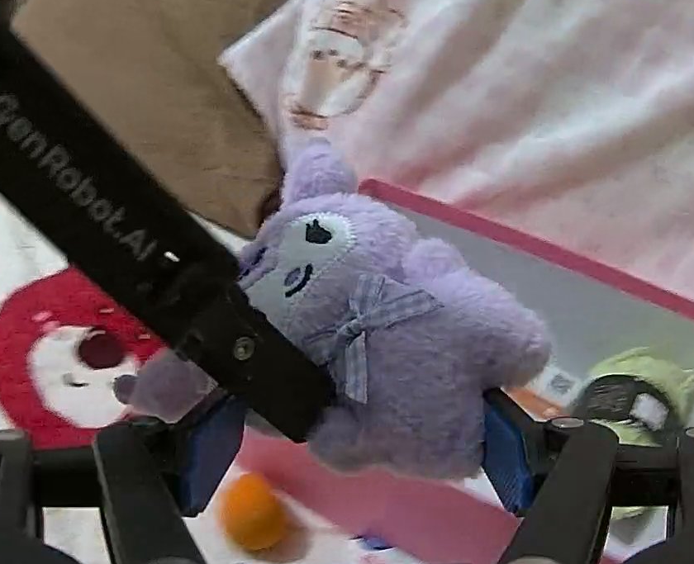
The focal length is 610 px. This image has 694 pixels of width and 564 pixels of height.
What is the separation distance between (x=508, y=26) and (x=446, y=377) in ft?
1.232

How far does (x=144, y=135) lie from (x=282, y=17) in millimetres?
196

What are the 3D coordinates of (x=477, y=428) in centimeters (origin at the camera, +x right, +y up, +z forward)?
(2.7, -3.1, 12.6)

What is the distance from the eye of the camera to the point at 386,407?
0.421 ft

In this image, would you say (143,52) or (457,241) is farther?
(143,52)

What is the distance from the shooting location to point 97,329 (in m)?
0.477

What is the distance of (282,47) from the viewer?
530 millimetres

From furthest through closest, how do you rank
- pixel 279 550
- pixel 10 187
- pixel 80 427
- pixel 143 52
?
pixel 143 52
pixel 80 427
pixel 279 550
pixel 10 187

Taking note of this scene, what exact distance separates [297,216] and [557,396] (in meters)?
0.303

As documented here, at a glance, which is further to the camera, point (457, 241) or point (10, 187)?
point (457, 241)

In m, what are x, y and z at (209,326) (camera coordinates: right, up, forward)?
(-0.024, -0.008, 0.108)

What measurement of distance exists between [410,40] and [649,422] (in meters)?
0.331

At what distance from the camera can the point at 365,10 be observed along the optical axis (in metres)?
0.473

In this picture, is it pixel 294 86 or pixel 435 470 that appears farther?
pixel 294 86

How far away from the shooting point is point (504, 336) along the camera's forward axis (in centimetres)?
13.2

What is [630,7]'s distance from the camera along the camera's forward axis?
1.234ft

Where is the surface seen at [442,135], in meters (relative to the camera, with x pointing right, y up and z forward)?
(0.075, 0.115, 0.471)

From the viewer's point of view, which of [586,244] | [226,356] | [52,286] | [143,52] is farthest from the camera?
[143,52]

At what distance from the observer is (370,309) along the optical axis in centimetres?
13.6

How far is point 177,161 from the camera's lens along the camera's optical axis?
59.0 centimetres

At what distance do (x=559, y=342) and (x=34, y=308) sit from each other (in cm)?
43.3

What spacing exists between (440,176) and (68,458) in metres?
0.430

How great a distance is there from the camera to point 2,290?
500mm
